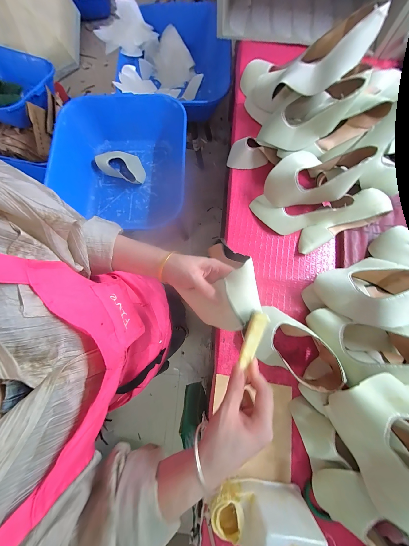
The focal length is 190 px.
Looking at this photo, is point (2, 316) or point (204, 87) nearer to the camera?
point (2, 316)

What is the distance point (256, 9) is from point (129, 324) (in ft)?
4.03

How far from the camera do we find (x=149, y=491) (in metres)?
0.21

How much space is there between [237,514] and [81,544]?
369 mm

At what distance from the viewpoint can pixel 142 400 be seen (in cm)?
119.0

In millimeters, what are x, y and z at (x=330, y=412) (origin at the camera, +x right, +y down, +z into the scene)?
(279, 308, 429)

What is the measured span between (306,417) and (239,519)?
0.812 ft

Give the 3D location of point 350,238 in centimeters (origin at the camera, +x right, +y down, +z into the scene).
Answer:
(42.6, -10.2, 56.7)

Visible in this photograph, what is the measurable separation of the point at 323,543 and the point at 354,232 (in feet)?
2.25

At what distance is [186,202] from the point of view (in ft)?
4.92

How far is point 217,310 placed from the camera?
27.0cm

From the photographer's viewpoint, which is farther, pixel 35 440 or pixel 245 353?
pixel 245 353

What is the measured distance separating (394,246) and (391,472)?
19.14 inches

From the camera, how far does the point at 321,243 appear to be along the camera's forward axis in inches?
21.94

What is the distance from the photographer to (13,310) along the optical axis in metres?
0.17

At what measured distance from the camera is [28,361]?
0.565 feet

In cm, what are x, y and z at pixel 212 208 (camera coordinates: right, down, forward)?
(5.8, -48.2, 145.3)

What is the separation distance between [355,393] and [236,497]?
34.8 cm

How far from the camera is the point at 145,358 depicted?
0.42m

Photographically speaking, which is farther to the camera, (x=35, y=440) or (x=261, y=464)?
(x=261, y=464)

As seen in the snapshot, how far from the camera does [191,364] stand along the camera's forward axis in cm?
123.7

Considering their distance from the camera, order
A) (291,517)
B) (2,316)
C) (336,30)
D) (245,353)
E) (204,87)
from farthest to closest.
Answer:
(204,87), (336,30), (291,517), (245,353), (2,316)

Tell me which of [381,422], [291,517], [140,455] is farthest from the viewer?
[291,517]
